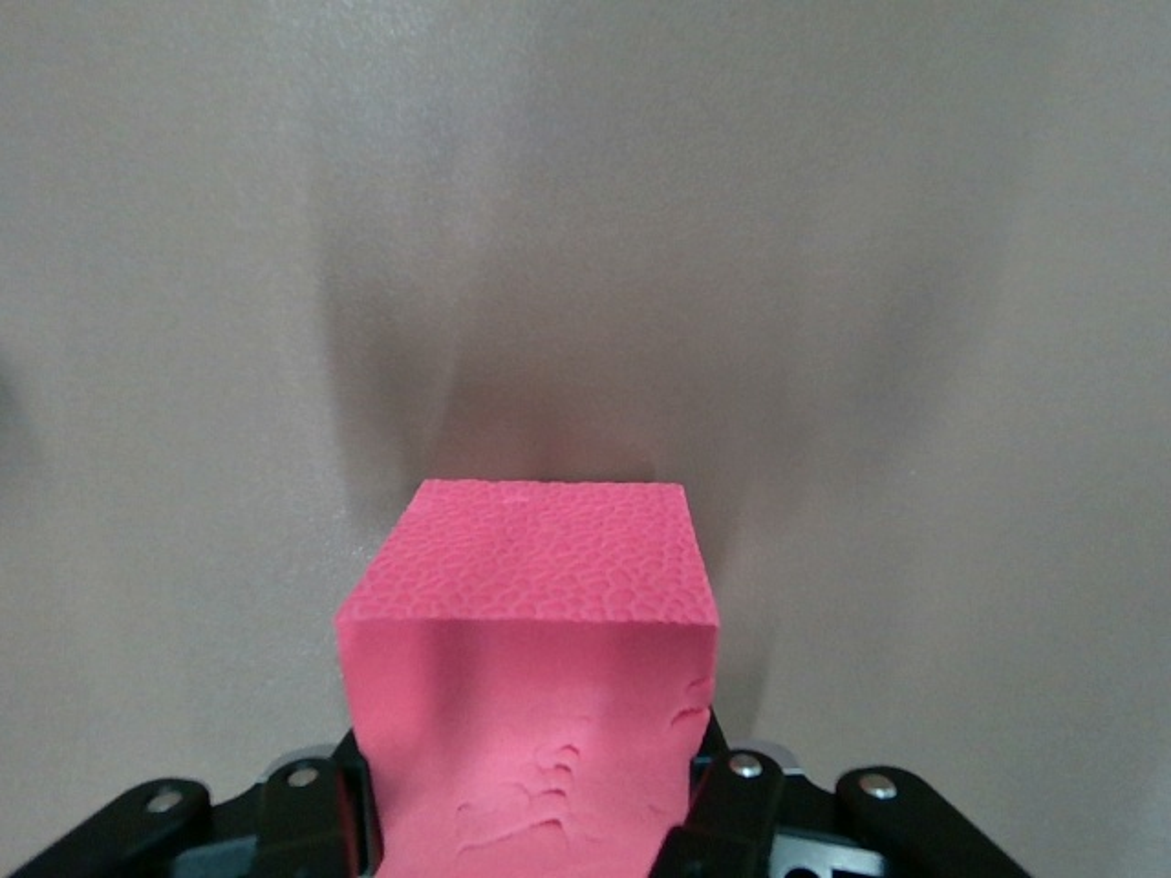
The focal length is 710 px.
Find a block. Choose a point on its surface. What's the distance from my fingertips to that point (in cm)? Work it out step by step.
Where the fingertips would meet: at (543, 699), depth ~ 16.4 cm
Block: at (531, 626), depth ~ 11.0 cm
Forward = object depth - fingertip depth = 11.0 - 16.4 = -5.4 cm
Right of the fingertips ~ 0.2 cm
Down from the fingertips ~ -3.1 cm
Total distance = sqrt(forward**2 + right**2 + down**2) = sqrt((-5.4)**2 + 0.2**2 + (-3.1)**2) = 6.2 cm
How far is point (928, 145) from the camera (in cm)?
14.6
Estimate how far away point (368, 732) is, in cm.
11.6
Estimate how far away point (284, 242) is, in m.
0.15
